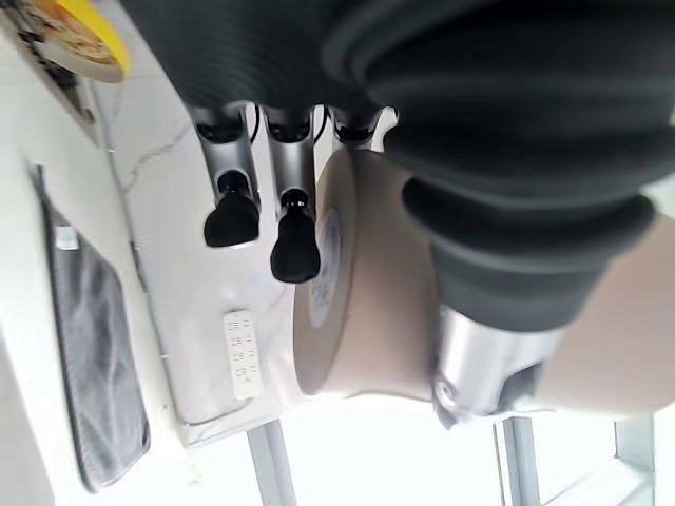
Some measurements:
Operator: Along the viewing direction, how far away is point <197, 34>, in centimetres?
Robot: about 6.6 cm
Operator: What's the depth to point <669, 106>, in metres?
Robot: about 0.046 m
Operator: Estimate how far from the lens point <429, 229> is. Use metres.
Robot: about 0.068 m
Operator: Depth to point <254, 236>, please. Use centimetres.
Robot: about 11.5 cm
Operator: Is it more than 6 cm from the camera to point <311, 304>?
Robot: yes
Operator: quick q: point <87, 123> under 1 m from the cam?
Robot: yes
